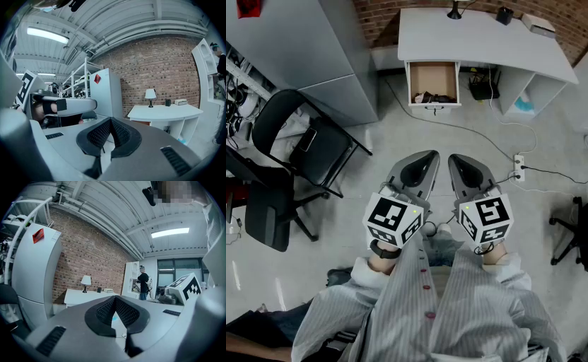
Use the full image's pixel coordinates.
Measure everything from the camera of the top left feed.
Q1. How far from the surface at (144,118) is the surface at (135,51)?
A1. about 1.5 m

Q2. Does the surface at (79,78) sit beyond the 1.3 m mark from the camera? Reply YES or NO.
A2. YES

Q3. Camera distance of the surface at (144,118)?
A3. about 0.6 m

